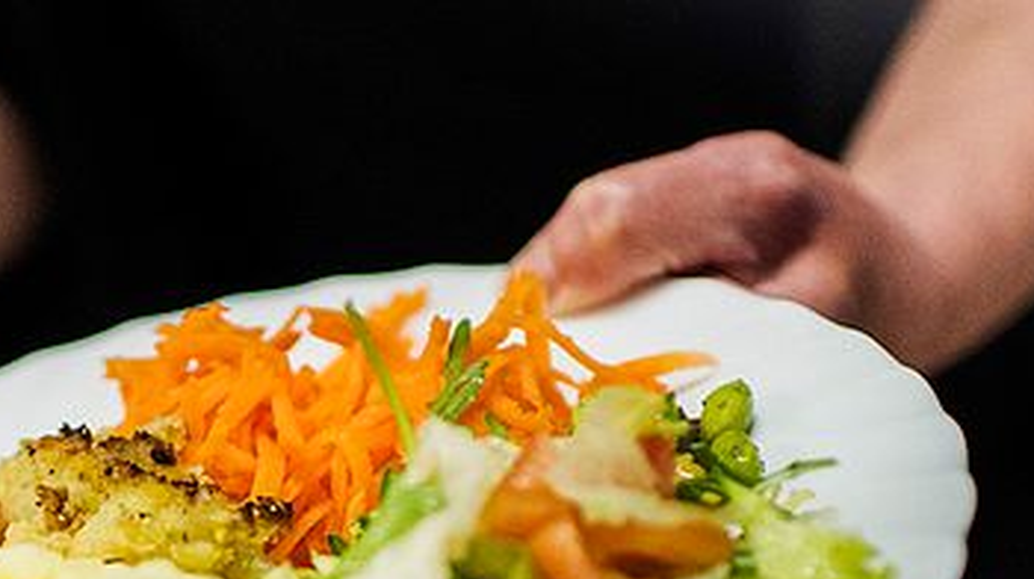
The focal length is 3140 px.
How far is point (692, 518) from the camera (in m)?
0.540
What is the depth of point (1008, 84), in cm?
59.4
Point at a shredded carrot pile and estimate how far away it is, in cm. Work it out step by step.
Pixel: (347, 403)
Edge pixels: (122, 426), (701, 355)
Span in pixels = √((701 - 122)² + (426 - 355)²) = 583 px
Real span ≈ 11.1 cm
Depth = focal length × real span / span in pixels = 3140 × 11.1 / 583 = 59.8 cm
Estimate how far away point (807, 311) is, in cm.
57.8
